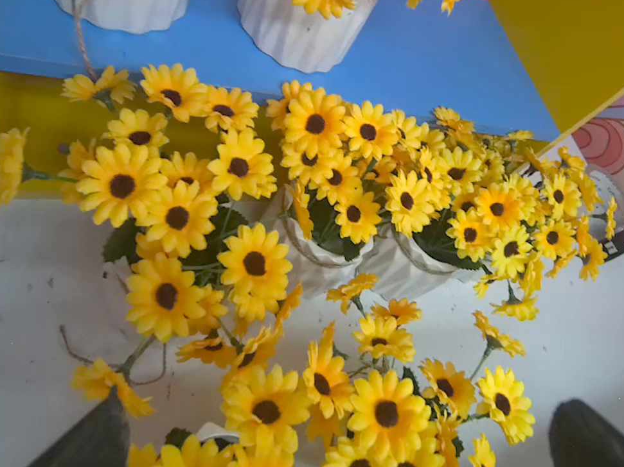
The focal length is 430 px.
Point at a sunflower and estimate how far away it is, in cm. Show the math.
Position in the image: (387, 419)
Opposite edges: (351, 403), (425, 424)
Size in pixels = √((425 - 351)² + (424 - 403)²) = 77 px
Real size ≈ 3.6 cm
Distance = focal length × real size / size in pixels = 430 × 3.6 / 77 = 20.1 cm
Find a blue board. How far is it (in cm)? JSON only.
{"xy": [421, 61], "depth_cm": 40.5}
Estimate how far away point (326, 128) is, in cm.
25.3
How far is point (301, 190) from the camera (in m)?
0.274
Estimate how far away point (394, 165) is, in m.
0.307
